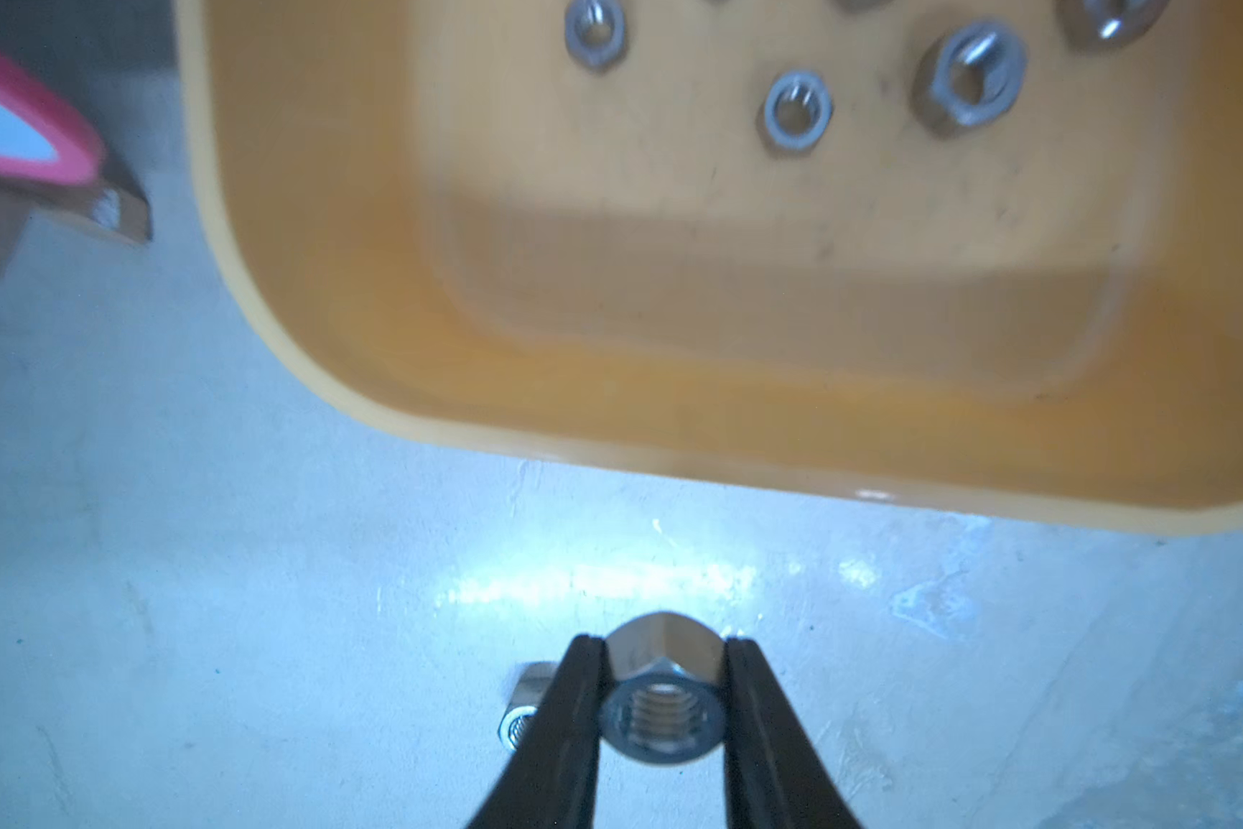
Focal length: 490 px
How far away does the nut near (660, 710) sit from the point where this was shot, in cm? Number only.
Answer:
8.5
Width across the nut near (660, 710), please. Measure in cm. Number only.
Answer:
1.8
